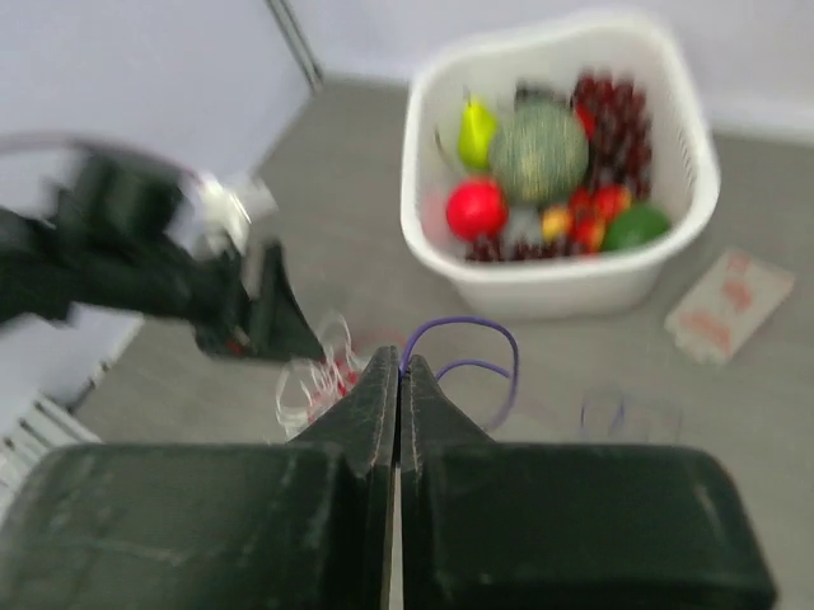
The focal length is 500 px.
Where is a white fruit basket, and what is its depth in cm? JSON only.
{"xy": [623, 43], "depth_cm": 55.8}
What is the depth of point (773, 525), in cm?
42.3
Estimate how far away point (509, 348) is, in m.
0.56
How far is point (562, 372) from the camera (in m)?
0.53
